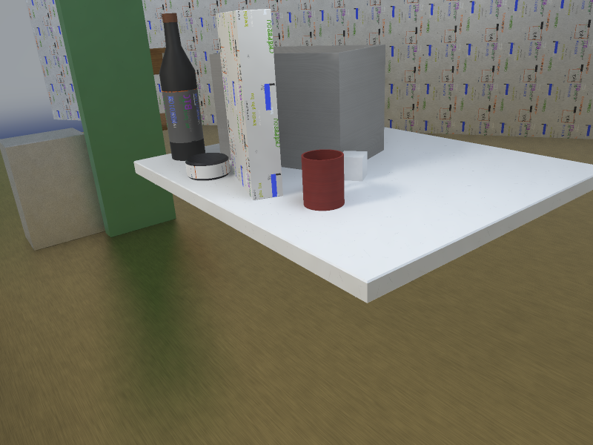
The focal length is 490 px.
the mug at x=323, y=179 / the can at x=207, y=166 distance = 281 millimetres.
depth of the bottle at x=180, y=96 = 1037 millimetres.
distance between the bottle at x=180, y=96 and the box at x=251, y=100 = 330 millimetres.
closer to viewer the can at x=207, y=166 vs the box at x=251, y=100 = The box.
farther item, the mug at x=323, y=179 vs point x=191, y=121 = Point x=191, y=121.
